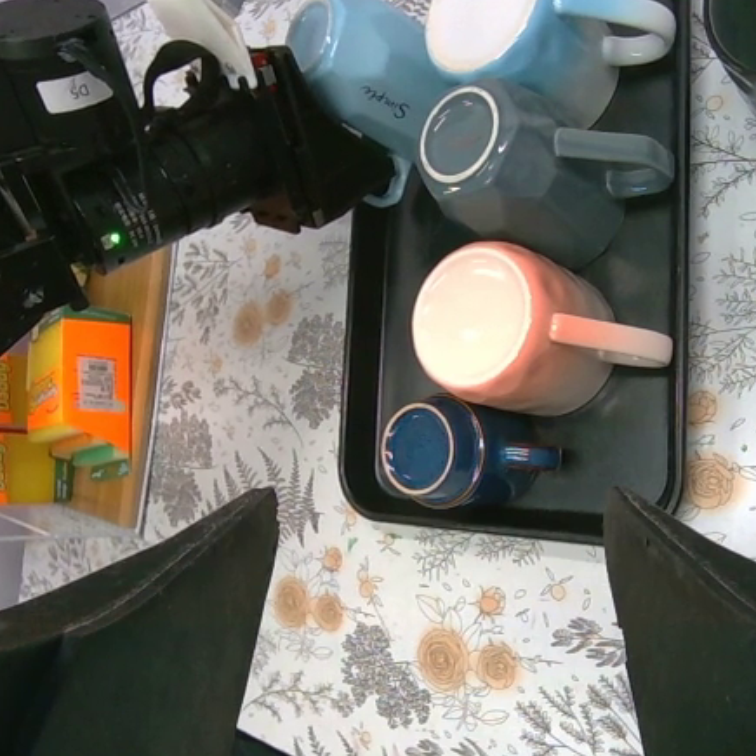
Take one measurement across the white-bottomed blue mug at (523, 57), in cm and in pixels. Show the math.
Physical size: about 12.7 cm
Opposite edges: (431, 57), (659, 57)
Size in the image = 659 - 431 = 228 px
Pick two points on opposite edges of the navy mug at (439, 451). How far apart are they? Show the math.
Physical size: about 9.6 cm
Opposite edges: (382, 435), (534, 478)
Size in the image = sqrt((534 - 382)^2 + (478 - 435)^2) = 158 px
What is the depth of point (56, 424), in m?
0.614
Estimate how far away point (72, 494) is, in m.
0.721
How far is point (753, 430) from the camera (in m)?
0.347
